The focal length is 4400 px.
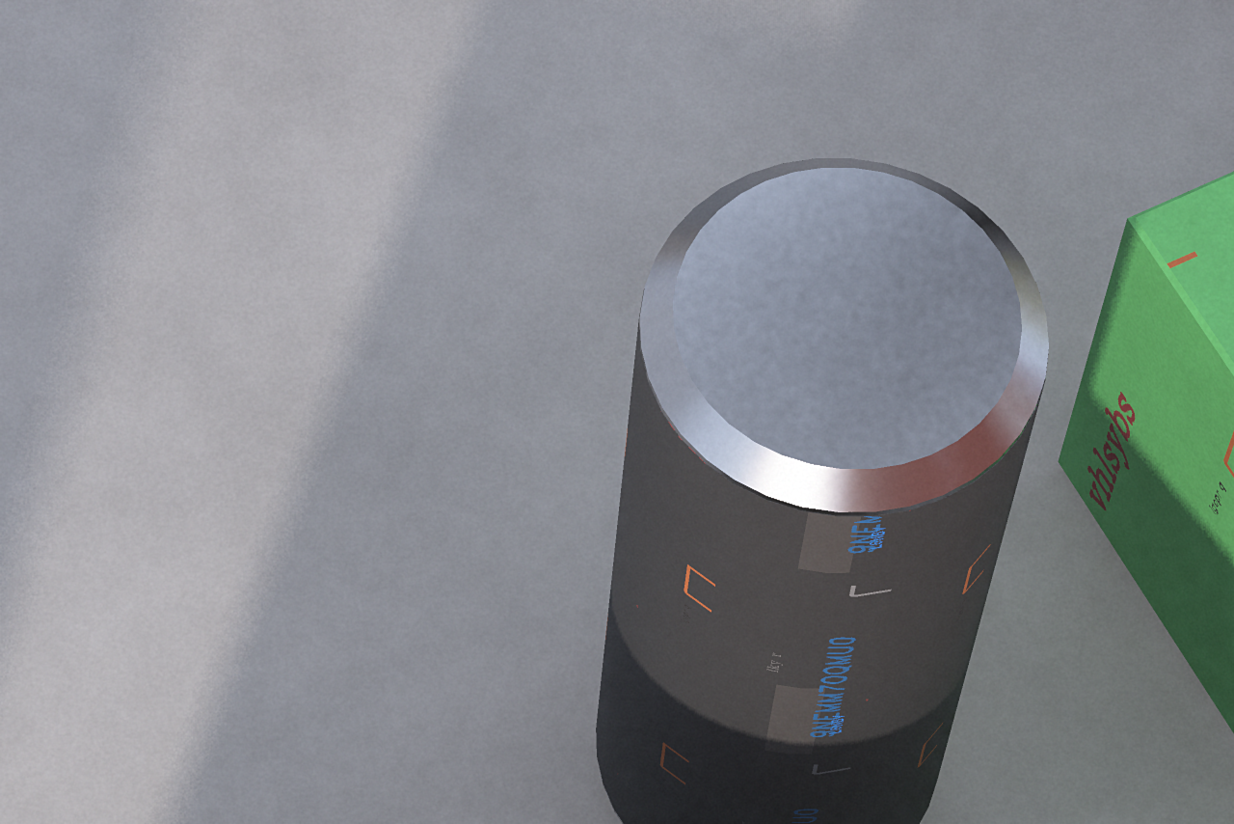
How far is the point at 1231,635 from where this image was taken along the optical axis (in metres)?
0.670

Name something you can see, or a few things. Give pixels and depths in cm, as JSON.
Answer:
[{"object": "can", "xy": [812, 496], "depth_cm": 55.4}]

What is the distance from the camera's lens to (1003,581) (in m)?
0.698

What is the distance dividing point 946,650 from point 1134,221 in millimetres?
77

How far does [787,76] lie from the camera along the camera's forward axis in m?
0.743

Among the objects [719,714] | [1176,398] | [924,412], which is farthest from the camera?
[1176,398]

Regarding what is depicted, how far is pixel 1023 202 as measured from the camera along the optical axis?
0.733 m

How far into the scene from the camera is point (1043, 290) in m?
0.724

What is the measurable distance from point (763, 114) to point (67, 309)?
0.397 ft

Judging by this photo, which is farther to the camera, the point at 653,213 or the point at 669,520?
the point at 653,213

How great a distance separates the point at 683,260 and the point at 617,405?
0.474 feet

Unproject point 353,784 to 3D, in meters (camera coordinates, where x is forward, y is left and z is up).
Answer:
(0.675, 0.040, -0.057)

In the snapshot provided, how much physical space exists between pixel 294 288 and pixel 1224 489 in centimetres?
16.1

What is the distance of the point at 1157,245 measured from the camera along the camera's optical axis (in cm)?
64.0

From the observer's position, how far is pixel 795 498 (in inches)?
21.83

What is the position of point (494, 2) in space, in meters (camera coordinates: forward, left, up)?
(0.747, 0.021, 0.070)

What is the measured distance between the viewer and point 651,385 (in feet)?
1.846

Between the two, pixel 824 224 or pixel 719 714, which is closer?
pixel 824 224
